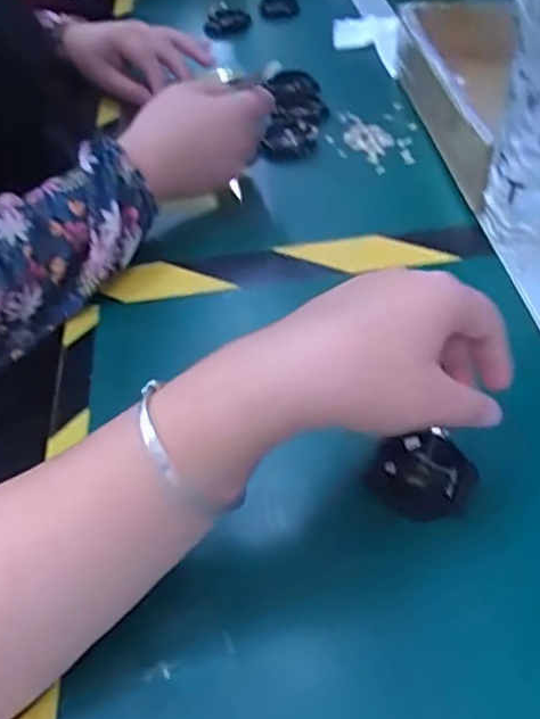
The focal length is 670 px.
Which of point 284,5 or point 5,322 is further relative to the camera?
point 284,5

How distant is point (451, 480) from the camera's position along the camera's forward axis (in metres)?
0.34

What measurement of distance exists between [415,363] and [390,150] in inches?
14.94

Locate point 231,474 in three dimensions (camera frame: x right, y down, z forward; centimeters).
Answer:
(-1.5, 4.7, 27.5)

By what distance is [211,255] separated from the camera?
507 millimetres

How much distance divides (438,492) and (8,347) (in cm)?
29.1

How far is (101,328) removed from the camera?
45.6cm

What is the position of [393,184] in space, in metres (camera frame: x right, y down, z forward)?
(0.104, -0.147, 0.560)

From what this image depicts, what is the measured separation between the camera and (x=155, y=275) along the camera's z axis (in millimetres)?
490

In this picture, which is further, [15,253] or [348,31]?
[348,31]

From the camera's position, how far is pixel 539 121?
394 millimetres

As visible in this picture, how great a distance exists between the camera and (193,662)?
11.66 inches

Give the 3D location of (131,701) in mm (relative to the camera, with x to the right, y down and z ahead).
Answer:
(-58, 144, 284)

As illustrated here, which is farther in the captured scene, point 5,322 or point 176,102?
point 176,102

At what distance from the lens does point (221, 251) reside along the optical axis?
510 mm

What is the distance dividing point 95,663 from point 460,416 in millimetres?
190

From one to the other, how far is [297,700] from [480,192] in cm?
36.3

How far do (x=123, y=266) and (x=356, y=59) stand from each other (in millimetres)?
450

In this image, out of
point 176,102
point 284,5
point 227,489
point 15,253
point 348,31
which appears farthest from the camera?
point 284,5

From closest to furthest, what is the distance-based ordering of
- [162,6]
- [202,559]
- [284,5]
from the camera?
[202,559]
[284,5]
[162,6]

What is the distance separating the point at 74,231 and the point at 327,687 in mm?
315

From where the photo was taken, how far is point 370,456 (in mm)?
359

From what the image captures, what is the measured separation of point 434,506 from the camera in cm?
34.2
